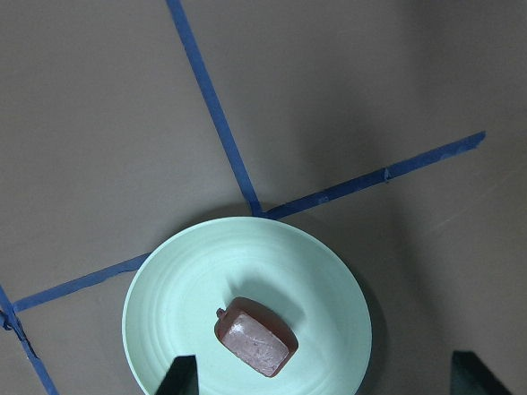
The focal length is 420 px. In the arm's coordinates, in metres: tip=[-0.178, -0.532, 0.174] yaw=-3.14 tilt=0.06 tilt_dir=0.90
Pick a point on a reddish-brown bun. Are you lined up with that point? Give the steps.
Reddish-brown bun: pixel (257, 338)
Where the gripper would land: (315, 256)
Error right in the picture ≈ -0.044 m
Error up in the picture ≈ -0.055 m
Picture right, in the arm's axes = (cos(yaw), sin(yaw)) = (cos(-3.14), sin(-3.14)) = (-1.000, -0.002)
Picture up, in the arm's axes = (-sin(yaw), cos(yaw)) = (0.002, -1.000)
Move = error right × picture right + error up × picture up = -0.044 × (-1.000, -0.002) + (-0.055) × (0.002, -1.000) = (0.044, 0.055) m
Target = tip + move = (-0.178, -0.532) + (0.044, 0.055) = (-0.134, -0.477) m
Length of the move = √(0.044² + 0.055²) = 0.070 m
Lined up (within 0.02 m)? 0.070 ≥ 0.02, so no
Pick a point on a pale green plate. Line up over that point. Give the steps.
Pale green plate: pixel (178, 296)
Where the gripper would land: (315, 256)
Error right in the picture ≈ -0.114 m
Error up in the picture ≈ -0.037 m
Picture right, in the arm's axes = (cos(yaw), sin(yaw)) = (cos(-3.14), sin(-3.14)) = (-1.000, -0.002)
Picture up, in the arm's axes = (-sin(yaw), cos(yaw)) = (0.002, -1.000)
Move = error right × picture right + error up × picture up = -0.114 × (-1.000, -0.002) + (-0.037) × (0.002, -1.000) = (0.114, 0.037) m
Target = tip + move = (-0.178, -0.532) + (0.114, 0.037) = (-0.064, -0.495) m
Length of the move = √(0.114² + 0.037²) = 0.120 m
Lined up already (within 0.02 m)? 0.120 ≥ 0.02, so no
